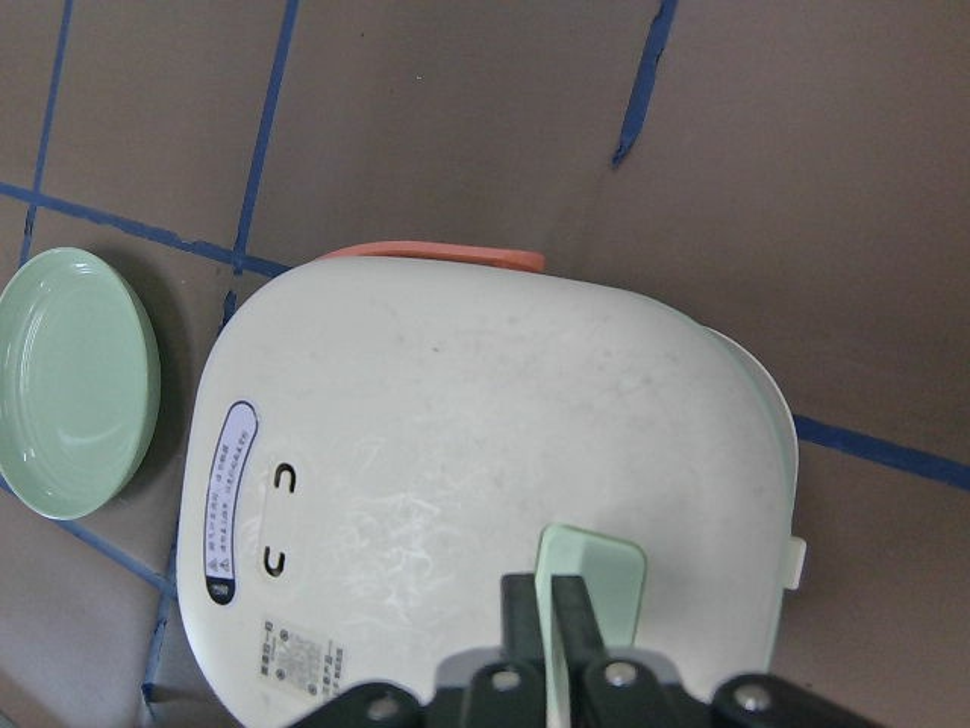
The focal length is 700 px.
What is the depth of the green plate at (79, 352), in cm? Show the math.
Actual size ≈ 19.2 cm
Edges: (79, 251), (79, 516)
Size in pixels = 516 − 251 = 265 px
Depth = focal length × actual size ÷ size in pixels = 700 × 19.2 ÷ 265 = 50.7 cm
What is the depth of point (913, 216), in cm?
29.2
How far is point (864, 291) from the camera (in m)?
0.300
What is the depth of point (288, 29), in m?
0.447
